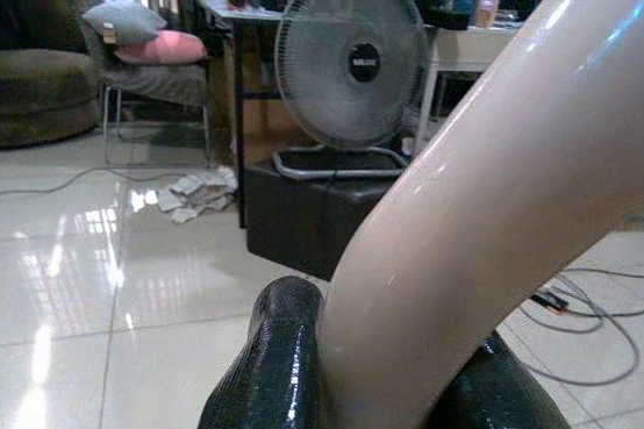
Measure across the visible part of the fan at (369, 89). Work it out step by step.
Actual size ≈ 38.0 cm
Edge pixels: (279, 88), (419, 90)
Size in pixels = √((419 − 279)² + (90 − 88)²) = 140 px
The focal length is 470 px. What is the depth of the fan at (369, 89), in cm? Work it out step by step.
Depth = focal length × actual size / size in pixels = 470 × 38.0 / 140 = 127.6 cm
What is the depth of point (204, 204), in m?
1.670
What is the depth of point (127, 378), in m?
1.039
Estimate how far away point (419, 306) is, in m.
0.059
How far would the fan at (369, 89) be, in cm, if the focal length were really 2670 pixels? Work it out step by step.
Depth = focal length × actual size / size in pixels = 2670 × 38.0 / 140 = 724.7 cm
